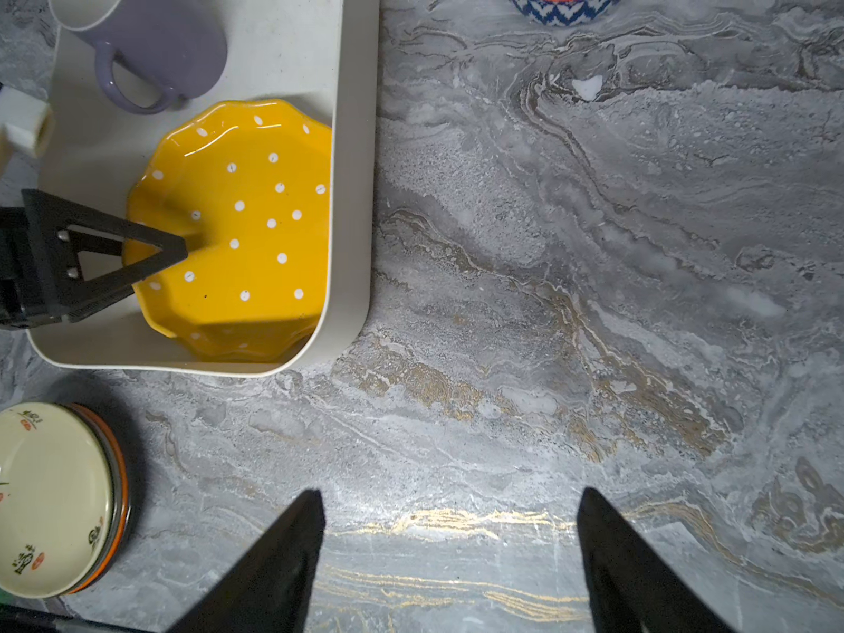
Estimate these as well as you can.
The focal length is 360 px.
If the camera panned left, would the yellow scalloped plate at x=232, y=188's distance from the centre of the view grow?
no

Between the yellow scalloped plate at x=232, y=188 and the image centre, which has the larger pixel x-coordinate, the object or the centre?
the centre

